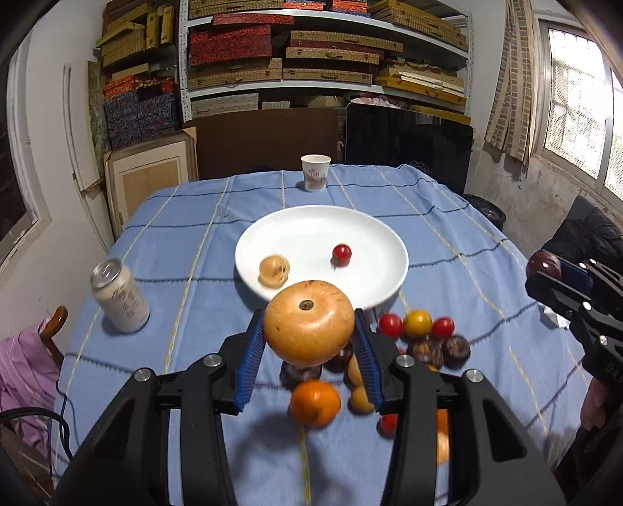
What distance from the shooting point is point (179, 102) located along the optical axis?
1.054 metres

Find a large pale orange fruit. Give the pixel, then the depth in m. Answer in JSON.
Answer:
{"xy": [308, 322], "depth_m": 0.099}

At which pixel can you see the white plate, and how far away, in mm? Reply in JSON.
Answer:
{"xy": [362, 233], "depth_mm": 418}

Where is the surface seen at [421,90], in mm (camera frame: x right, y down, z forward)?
(719, -1052, 1114)

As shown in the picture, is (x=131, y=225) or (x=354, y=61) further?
(x=354, y=61)

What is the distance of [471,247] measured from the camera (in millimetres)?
412

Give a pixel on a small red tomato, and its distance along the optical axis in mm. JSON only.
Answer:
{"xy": [342, 254], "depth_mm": 349}

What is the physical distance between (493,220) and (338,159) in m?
1.064

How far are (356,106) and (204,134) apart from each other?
87.0 centimetres

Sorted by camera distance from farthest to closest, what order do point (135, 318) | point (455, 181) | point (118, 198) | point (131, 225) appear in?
point (455, 181) > point (118, 198) > point (131, 225) > point (135, 318)

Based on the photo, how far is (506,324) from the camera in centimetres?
25.8

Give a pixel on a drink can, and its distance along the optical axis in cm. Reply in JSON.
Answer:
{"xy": [119, 297], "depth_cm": 22.0}

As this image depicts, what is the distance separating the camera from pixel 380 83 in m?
1.142

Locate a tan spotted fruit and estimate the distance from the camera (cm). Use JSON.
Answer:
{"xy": [273, 269], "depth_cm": 30.4}

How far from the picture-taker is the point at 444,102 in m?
1.207

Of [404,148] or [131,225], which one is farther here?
[404,148]

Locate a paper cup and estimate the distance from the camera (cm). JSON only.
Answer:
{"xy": [315, 172], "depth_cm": 54.7}

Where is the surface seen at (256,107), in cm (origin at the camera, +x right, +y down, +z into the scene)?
(-29.5, -85.8, 116.6)

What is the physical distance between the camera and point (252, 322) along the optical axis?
104mm

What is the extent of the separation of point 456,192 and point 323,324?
6.194 ft

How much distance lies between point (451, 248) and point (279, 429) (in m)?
0.424

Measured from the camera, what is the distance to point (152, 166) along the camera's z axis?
1102mm

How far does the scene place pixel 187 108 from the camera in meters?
1.059
